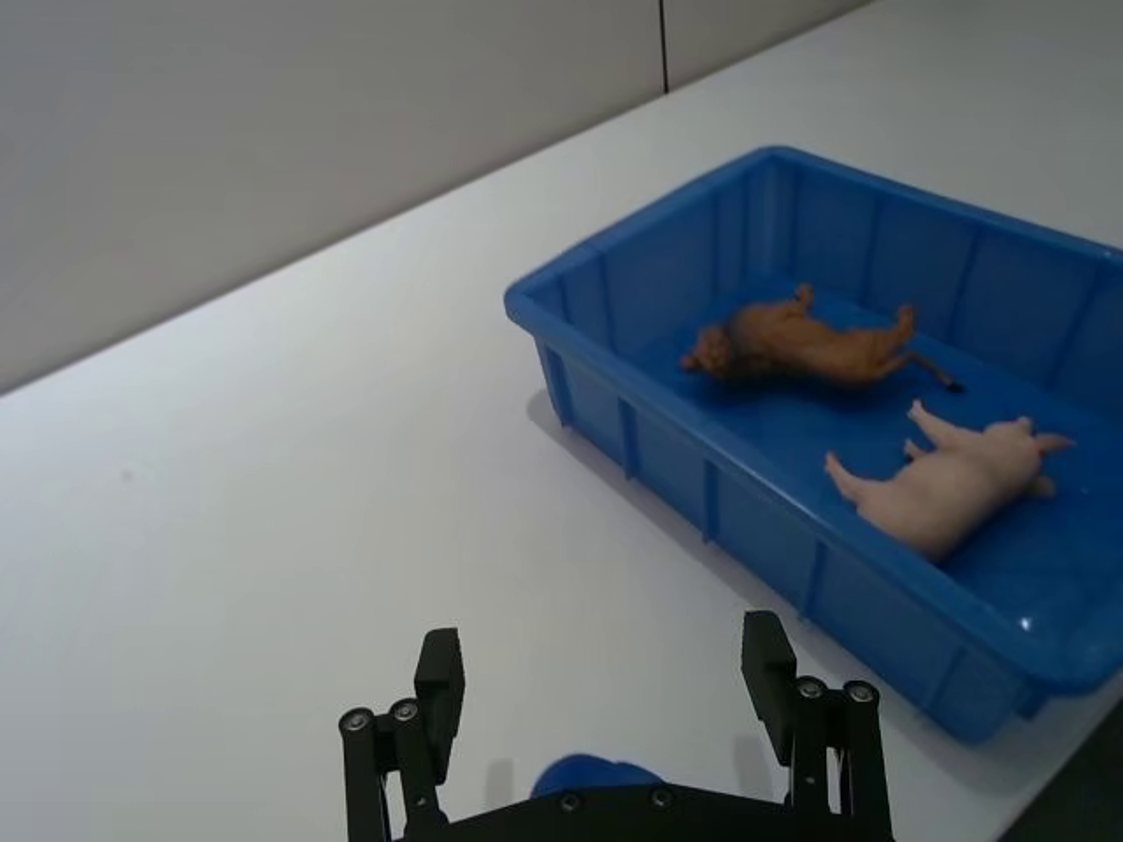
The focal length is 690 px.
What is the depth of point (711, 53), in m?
0.63
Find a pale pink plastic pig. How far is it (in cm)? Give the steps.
Location: (957, 483)
Opposite edges: (918, 402), (985, 517)
Size in the image = √((985 - 918)² + (517 - 402)²) = 133 px
Real size ≈ 5.1 cm
Depth = focal length · real size / size in the image = 690 · 5.1 / 133 = 26.5 cm
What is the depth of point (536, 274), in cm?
29.3
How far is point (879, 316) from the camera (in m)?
0.35
